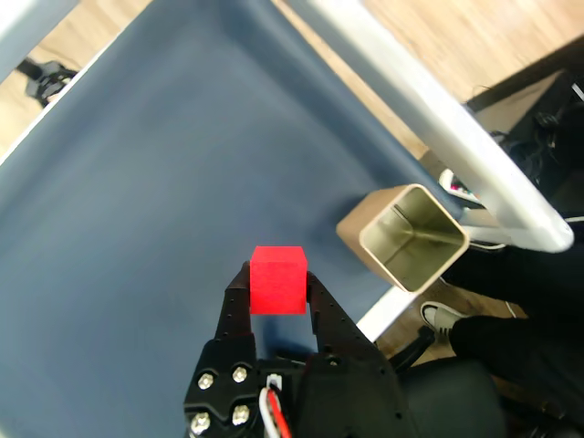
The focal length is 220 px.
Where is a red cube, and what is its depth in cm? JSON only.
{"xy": [278, 266], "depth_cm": 12.7}
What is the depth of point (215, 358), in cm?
8.2
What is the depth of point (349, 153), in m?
0.276
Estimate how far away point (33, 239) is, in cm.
24.7
